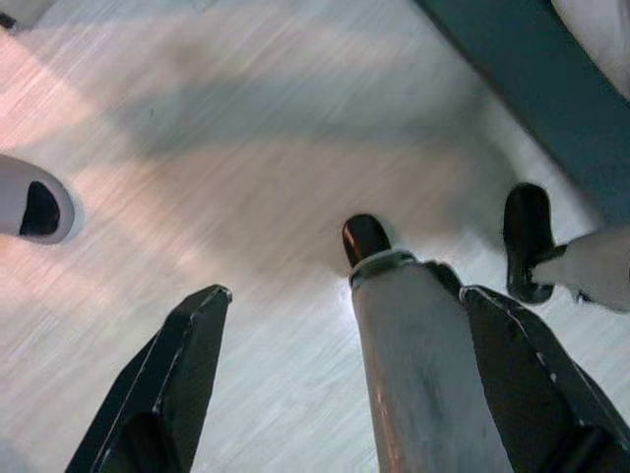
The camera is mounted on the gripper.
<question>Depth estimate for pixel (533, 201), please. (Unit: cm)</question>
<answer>59.2 cm.</answer>
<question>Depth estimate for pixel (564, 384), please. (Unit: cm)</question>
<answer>7.1 cm.</answer>
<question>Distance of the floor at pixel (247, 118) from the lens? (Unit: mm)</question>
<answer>615 mm.</answer>
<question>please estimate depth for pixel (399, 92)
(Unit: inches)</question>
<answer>24.1 in.</answer>
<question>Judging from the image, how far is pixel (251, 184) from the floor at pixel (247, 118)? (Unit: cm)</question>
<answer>10.1 cm.</answer>
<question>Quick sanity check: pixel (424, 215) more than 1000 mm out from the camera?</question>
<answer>No.</answer>
